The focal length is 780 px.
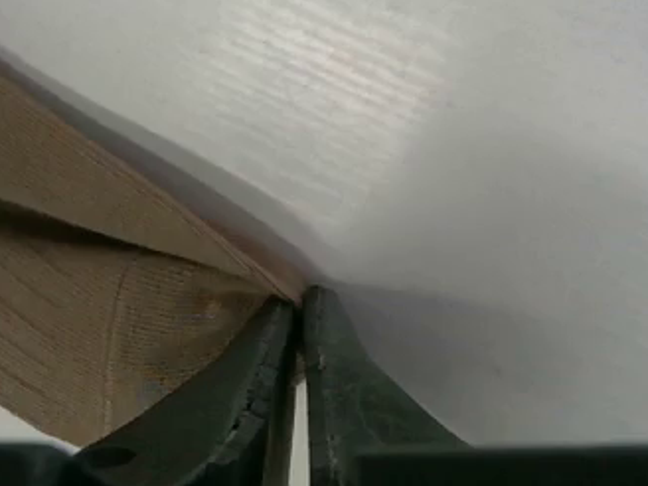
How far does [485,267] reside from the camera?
0.14 meters

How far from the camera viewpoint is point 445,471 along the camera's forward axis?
0.111 feet

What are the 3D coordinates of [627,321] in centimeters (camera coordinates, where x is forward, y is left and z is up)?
(13.0, -5.1, -1.3)

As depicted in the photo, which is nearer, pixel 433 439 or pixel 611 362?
pixel 433 439

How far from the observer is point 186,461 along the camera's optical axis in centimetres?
7.4

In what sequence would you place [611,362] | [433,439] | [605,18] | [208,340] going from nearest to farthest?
1. [433,439]
2. [605,18]
3. [611,362]
4. [208,340]

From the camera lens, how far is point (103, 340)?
0.16 metres

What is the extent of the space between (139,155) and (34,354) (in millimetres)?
55

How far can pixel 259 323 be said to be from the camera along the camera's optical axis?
0.12m

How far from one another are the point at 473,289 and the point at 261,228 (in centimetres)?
4.1

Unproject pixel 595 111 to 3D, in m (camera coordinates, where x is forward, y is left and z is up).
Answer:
(0.118, -0.041, 0.020)

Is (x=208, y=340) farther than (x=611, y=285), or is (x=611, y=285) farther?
(x=208, y=340)

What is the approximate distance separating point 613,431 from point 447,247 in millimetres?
45

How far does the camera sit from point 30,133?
0.500ft

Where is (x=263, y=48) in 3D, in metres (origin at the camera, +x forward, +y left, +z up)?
(0.132, 0.010, 0.033)

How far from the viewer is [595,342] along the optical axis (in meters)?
0.13

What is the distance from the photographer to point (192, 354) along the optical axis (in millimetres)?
158

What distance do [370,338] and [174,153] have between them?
0.167 feet

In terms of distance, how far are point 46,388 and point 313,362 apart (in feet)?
0.30

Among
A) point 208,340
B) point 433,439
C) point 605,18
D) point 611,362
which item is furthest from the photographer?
point 208,340

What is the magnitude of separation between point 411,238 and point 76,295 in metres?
0.07

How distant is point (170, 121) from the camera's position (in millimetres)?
144

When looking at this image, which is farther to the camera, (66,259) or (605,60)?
(66,259)
